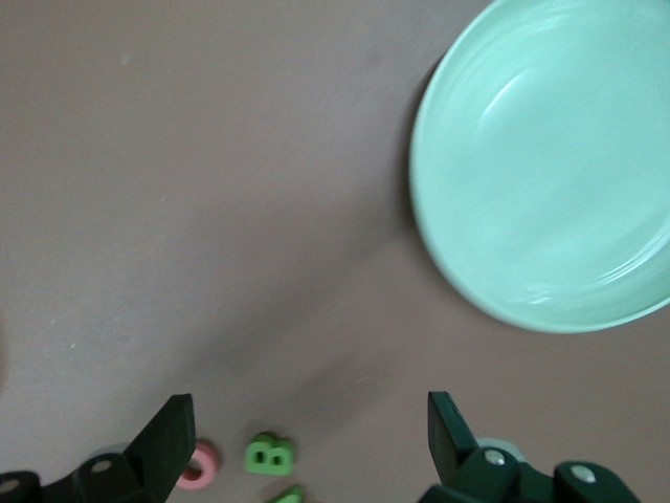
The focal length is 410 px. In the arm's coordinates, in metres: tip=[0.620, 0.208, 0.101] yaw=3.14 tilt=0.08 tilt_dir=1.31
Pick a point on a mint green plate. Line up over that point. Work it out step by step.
Mint green plate: pixel (540, 156)
Where the gripper would land: (322, 315)
Offset right in the picture ~ 0.133 m
Offset up in the picture ~ 0.098 m
Picture right, in the arm's axes = (cos(yaw), sin(yaw)) = (cos(3.14), sin(3.14)) = (-1.000, 0.002)
Picture up, in the arm's axes = (-sin(yaw), cos(yaw)) = (-0.002, -1.000)
Move = offset right * picture right + offset up * picture up = 0.133 * (-1.000, 0.002) + 0.098 * (-0.002, -1.000) = (-0.133, -0.098) m
Goal = tip + move = (0.620, 0.208) + (-0.133, -0.098) = (0.487, 0.110) m
Distance to move = sqrt((-0.133)**2 + (-0.098)**2) = 0.165 m
Lined up to begin with (within 0.02 m)? 0.165 >= 0.02, so no
